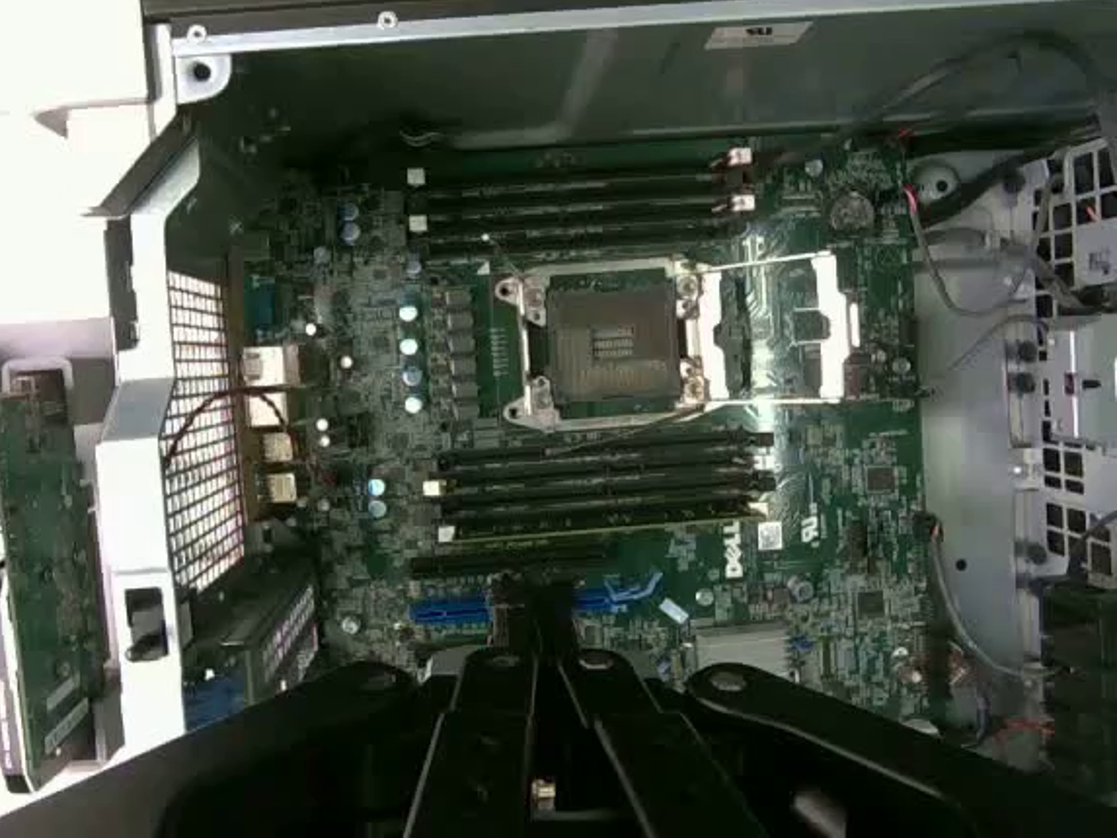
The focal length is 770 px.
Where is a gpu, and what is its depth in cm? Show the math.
Pixel: (43, 564)
Edges: (29, 374), (70, 756)
Size in the image = √((70 − 29)² + (756 − 374)²) = 384 px
Physical size ≈ 16.3 cm
Depth = focal length × physical size ÷ size in the image = 770 × 16.3 ÷ 384 = 32.7 cm
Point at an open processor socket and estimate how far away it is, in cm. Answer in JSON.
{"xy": [611, 343], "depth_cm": 34.9}
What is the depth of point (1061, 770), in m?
0.314
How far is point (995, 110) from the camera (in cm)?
33.6
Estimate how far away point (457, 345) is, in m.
0.344
